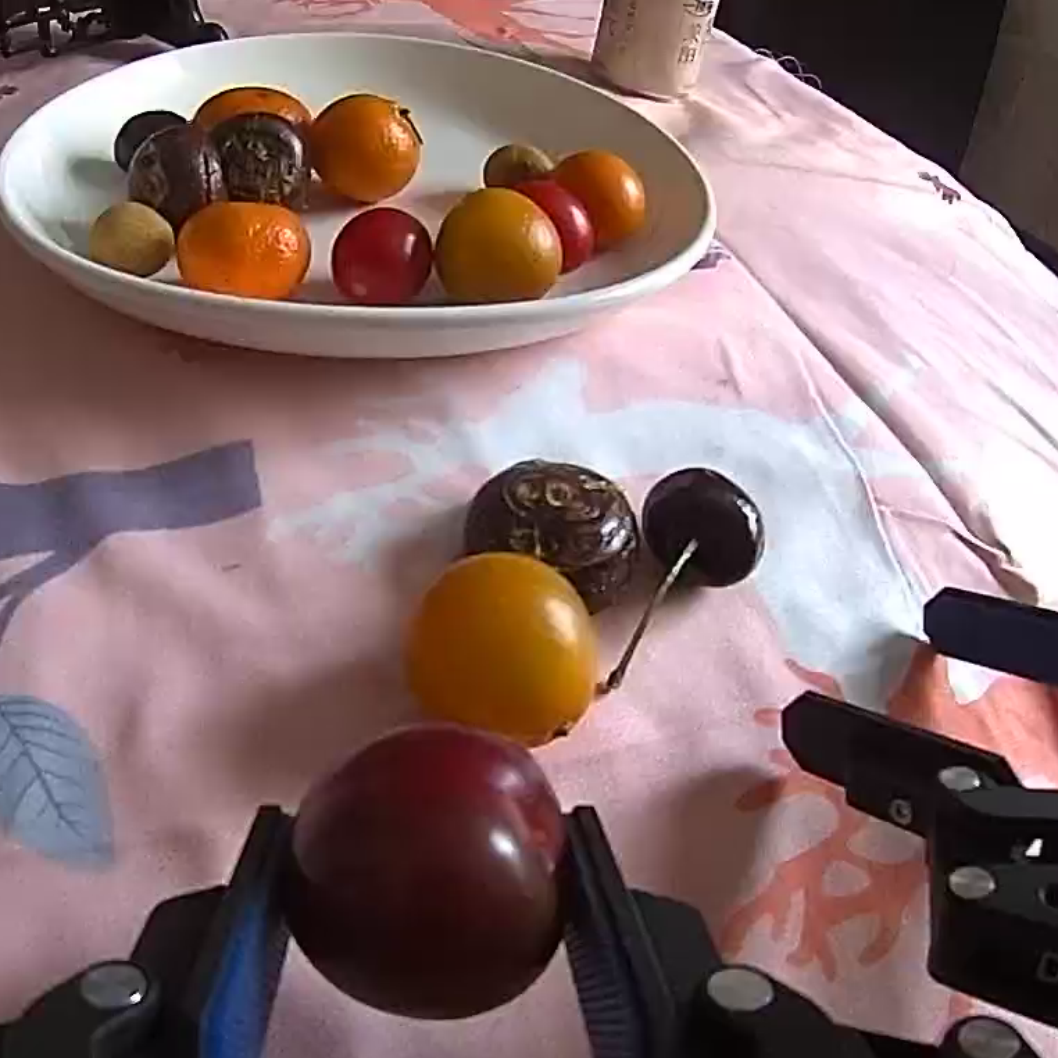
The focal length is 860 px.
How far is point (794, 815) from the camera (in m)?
0.17
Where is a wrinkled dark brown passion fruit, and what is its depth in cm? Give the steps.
Position in the image: (556, 531)
Opposite edges: (477, 490), (637, 558)
Apparent span = √((637 − 477)² + (558 − 490)²) = 174 px
True span ≈ 3.9 cm
Depth = focal length × true span / apparent span = 860 × 3.9 / 174 = 19.3 cm
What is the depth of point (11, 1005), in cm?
12.9
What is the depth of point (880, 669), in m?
0.19
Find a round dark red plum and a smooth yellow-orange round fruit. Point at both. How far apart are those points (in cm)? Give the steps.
Round dark red plum: at (426, 871), depth ≈ 9.8 cm
Smooth yellow-orange round fruit: at (503, 649), depth ≈ 15.2 cm
Offset across the image ≈ 2.8 cm
Depth offset = 15.2 − 9.8 = 5.4 cm
Straight-line distance = √(offset across the image² + depth offset²) = √(2.8² + 5.4²) = 6.1 cm
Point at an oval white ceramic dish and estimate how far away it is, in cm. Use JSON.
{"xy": [646, 146], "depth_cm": 30.4}
